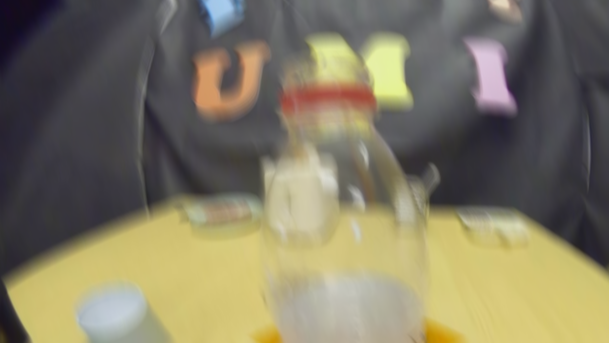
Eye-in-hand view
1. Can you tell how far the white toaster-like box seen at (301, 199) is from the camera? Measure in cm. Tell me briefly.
Looks like 8.5 cm.
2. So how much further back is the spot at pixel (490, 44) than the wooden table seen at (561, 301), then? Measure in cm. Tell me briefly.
By about 48.6 cm.
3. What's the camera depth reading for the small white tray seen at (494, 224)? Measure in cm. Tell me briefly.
Estimated at 49.0 cm.
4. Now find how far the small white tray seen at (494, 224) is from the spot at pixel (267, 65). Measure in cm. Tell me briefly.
Roughly 91.8 cm.
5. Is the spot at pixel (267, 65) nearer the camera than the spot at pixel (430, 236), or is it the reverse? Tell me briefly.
The spot at pixel (430, 236).
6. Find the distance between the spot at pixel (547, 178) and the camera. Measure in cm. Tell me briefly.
Approximately 61.4 cm.
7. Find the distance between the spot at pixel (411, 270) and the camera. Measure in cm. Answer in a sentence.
That's 8.2 cm.
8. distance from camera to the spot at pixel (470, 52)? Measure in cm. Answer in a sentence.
It's 69.5 cm away.
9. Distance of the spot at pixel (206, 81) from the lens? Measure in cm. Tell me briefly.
Maybe 100.5 cm.
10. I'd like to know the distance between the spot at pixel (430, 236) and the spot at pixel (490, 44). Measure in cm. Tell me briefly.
Roughly 79.9 cm.
